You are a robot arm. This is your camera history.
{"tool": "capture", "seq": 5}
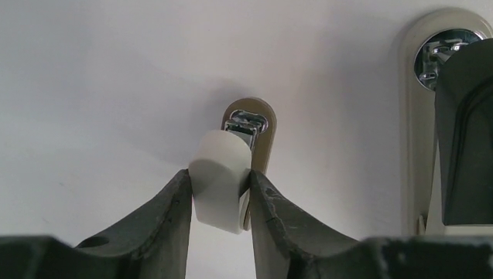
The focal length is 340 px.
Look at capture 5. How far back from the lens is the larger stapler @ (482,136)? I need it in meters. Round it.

0.11

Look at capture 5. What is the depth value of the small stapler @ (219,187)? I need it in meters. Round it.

0.15

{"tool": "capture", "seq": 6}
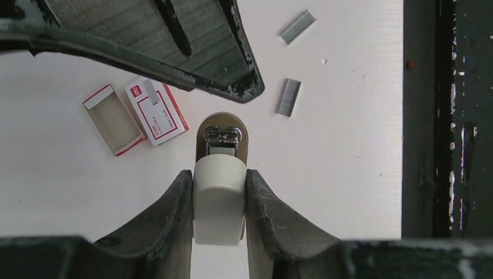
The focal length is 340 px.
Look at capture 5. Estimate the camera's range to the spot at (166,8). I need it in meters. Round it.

0.17

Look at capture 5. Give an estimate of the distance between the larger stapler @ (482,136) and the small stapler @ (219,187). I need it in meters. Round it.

0.10

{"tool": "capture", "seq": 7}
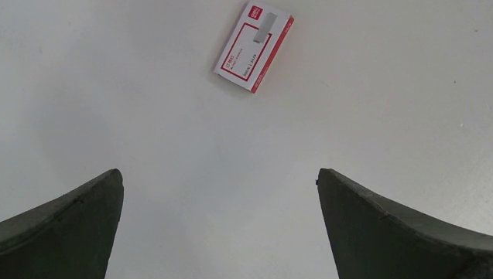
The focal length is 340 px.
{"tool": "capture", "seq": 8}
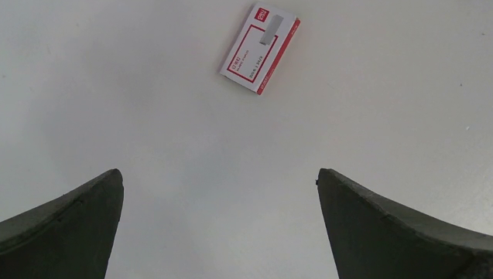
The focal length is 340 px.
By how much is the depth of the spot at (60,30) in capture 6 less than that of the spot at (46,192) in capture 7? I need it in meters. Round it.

0.24

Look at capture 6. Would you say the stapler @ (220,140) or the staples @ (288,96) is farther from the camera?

staples

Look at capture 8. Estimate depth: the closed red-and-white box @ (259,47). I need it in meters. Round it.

0.28

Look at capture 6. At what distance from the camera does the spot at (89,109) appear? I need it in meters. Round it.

0.34

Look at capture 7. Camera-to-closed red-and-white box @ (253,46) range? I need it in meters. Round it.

0.28

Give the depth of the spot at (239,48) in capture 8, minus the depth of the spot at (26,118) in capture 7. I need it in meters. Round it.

-0.06

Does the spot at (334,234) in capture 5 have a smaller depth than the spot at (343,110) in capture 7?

yes

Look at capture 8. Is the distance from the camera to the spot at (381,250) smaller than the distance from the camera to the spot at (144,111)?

yes

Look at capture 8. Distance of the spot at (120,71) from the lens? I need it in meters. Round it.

0.32

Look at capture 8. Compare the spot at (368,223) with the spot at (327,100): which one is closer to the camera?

spot at (368,223)

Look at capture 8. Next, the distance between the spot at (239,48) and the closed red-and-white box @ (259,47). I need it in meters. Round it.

0.02

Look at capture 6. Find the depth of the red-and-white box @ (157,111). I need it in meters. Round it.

0.33

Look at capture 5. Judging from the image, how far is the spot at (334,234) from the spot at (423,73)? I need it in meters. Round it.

0.11

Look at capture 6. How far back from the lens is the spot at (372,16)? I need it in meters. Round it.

0.31

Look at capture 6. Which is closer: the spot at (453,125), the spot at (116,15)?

spot at (116,15)

